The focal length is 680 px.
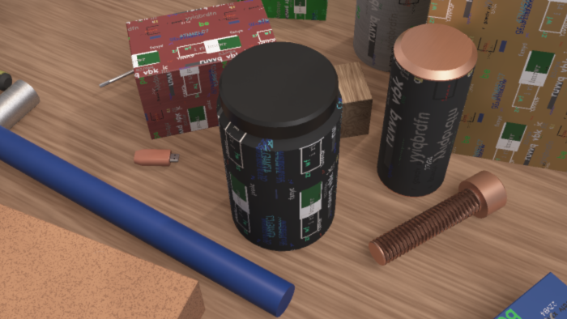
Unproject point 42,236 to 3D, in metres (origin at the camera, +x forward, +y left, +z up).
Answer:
(0.460, 0.166, -0.053)

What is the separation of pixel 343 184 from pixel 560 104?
0.168 m

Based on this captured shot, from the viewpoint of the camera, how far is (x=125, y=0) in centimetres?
68.7

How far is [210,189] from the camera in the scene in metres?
0.536

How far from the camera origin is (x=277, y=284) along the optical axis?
0.454 m

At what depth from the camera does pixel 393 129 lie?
47.8cm

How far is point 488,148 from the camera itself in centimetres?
53.9

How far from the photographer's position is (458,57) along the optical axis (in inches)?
16.95

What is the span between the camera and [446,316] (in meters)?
0.465

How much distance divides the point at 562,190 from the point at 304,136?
241 mm

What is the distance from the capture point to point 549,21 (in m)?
0.435

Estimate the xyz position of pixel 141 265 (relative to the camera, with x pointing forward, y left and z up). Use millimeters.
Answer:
(444, 94, -71)

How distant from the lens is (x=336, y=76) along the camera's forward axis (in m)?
0.413

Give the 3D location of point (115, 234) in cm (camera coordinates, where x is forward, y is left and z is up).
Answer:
(51.1, 12.8, -5.7)
